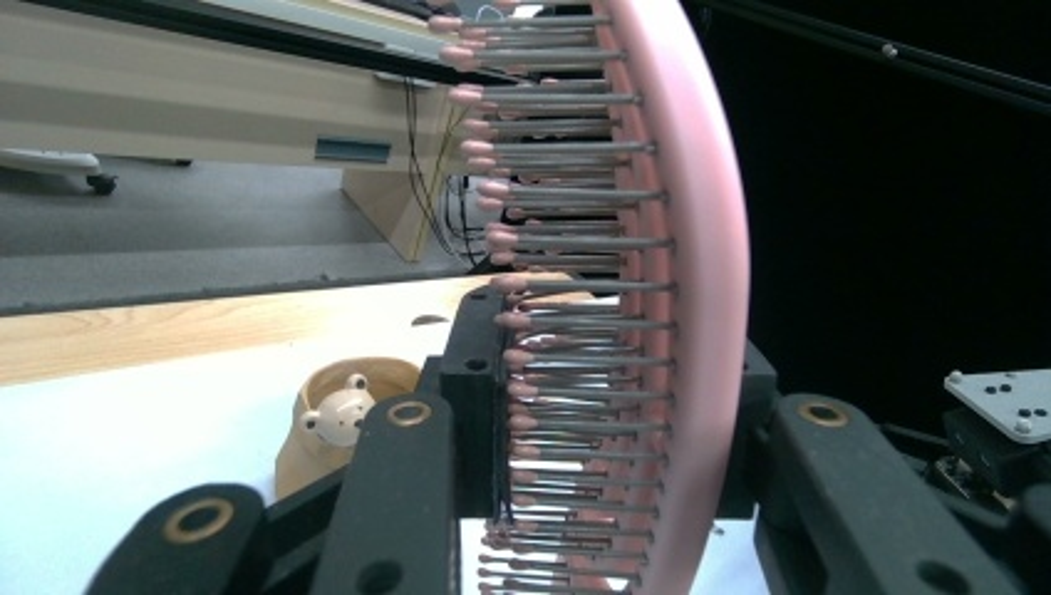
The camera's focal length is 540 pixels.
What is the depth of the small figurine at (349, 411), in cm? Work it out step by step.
Physical span ≈ 2.8 cm
Edge pixels: (320, 436), (369, 395)
Span in pixels = √((369 - 320)² + (436 - 395)²) = 64 px
Distance = focal length · physical span / span in pixels = 540 · 2.8 / 64 = 23.6 cm
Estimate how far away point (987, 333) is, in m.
0.909
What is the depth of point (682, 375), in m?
0.071
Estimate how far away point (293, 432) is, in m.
0.279
